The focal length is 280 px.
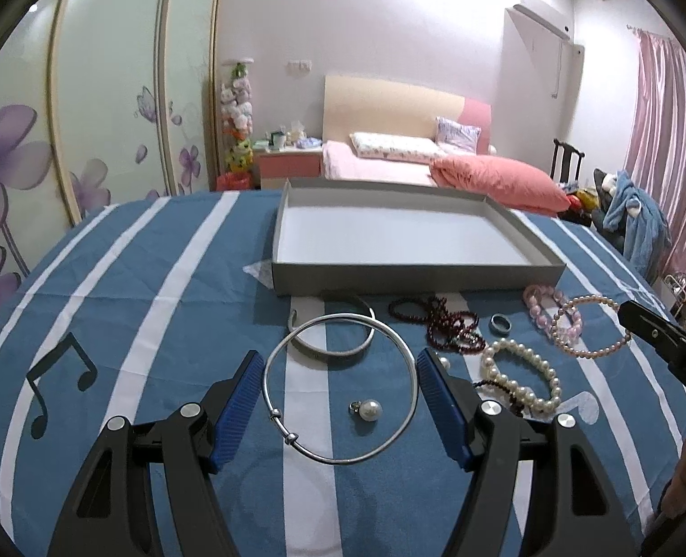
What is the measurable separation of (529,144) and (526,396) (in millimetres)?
3039

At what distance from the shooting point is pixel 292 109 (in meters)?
1.850

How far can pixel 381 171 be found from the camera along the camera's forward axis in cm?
150.4

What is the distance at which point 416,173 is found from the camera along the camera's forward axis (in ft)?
5.146

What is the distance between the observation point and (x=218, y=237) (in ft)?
0.975

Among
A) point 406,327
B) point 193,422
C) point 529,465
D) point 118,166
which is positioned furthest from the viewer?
point 118,166

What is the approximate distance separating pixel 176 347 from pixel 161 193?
143.1 cm

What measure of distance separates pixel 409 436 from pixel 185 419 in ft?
0.417

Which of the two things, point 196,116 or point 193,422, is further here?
point 196,116

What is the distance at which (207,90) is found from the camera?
1.533 metres

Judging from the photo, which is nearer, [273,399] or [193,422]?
[193,422]

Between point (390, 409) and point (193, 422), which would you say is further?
point (390, 409)

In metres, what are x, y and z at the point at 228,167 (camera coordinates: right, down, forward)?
(-0.894, -0.871, 1.924)

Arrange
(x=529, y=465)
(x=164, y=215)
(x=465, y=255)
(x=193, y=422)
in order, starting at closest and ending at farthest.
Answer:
(x=193, y=422) < (x=529, y=465) < (x=465, y=255) < (x=164, y=215)

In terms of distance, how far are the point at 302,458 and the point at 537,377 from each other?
186mm

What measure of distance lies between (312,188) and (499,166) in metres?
1.227

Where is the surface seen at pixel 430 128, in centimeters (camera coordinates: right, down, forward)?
(71.7, -123.8, 197.2)

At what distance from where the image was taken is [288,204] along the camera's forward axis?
36.6cm

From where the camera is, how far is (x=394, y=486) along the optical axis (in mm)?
117

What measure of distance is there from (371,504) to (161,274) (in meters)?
0.266

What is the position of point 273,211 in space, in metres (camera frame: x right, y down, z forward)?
(-0.093, -0.090, 0.357)

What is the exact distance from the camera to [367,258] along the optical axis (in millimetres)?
282

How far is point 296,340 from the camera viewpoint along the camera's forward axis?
19.3 cm
